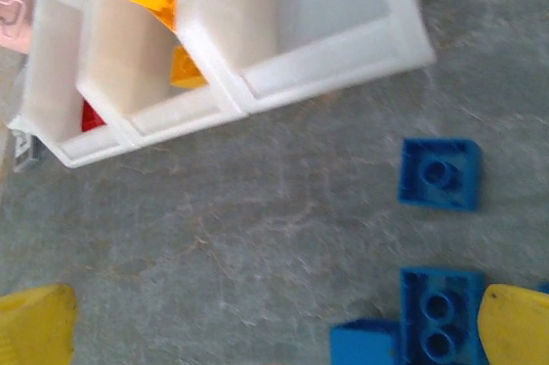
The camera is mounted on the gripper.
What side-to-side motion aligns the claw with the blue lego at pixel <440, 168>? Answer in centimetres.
7.7 centimetres right
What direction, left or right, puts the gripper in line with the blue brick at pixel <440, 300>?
right
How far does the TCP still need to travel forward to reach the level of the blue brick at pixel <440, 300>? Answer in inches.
2.5 inches
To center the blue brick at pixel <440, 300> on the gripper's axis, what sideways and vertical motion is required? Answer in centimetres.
7.4 centimetres right and 6.6 centimetres down
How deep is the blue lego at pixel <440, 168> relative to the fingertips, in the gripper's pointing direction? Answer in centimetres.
9.9 centimetres
